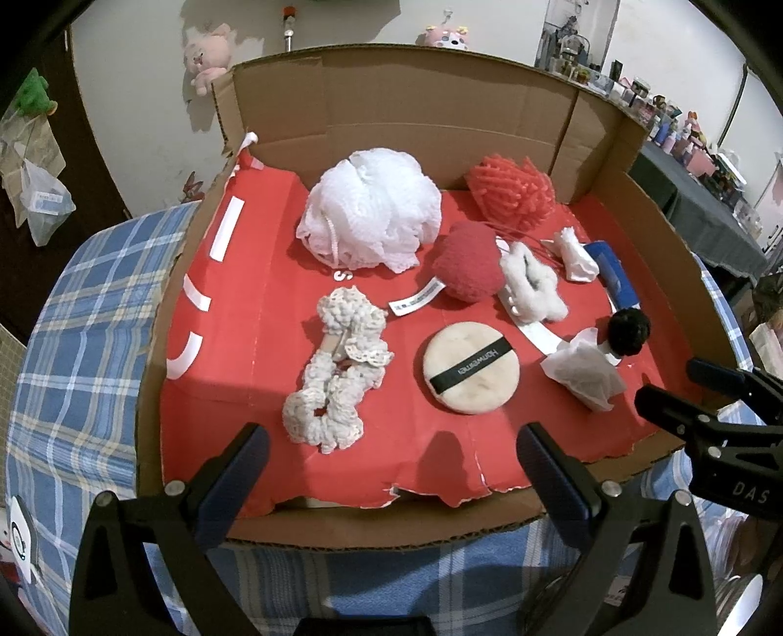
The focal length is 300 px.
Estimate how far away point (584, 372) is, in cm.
15.6
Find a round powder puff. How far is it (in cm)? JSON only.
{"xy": [469, 374], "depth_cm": 15.4}
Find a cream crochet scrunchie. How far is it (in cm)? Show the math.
Pixel: (338, 376)
Opposite edges: (316, 446), (366, 297)
Size in the image = sqrt((366 - 316)^2 + (446 - 297)^2) = 157 px
Actual size: about 7.9 cm
Distance from the camera = focal length * actual size / size in the image = 300 * 7.9 / 157 = 15.1 cm
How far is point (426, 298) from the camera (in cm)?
17.9
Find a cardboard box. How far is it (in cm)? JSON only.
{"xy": [342, 528], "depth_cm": 10.5}
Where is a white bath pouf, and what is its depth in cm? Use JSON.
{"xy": [370, 223], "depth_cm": 16.3}
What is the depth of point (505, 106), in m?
0.181
